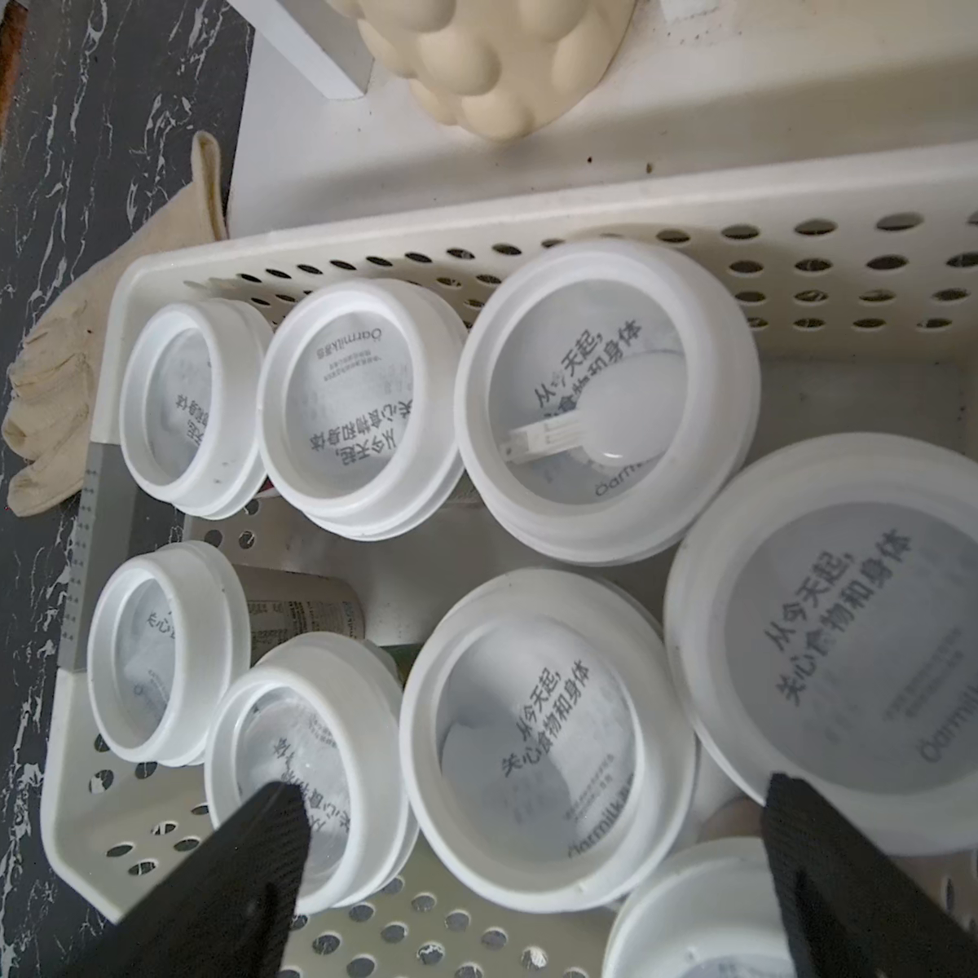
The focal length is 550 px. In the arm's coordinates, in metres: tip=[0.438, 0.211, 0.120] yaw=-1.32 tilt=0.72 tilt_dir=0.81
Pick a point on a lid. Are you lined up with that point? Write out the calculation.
Lid: pixel (549, 729)
Going straight down, the gripper lands at: (592, 761)
Offset right in the image ≈ -0.011 m
Offset up in the image ≈ 0.005 m
Image right, in the arm's axes = (cos(yaw), sin(yaw)) = (cos(-1.32), sin(-1.32)) = (0.248, -0.969)
Image up, in the arm's axes = (-sin(yaw), cos(yaw)) = (0.969, 0.248)
Move = offset right × image right + offset up × image up = -0.011 × (0.248, -0.969) + 0.005 × (0.969, 0.248) = (0.002, 0.012) m
New position = tip + move = (0.438, 0.211) + (0.002, 0.012) = (0.440, 0.223) m
Length of the move = √(0.002² + 0.012²) = 0.012 m
Lined up (within 0.02 m)? 0.012 < 0.02, so yes
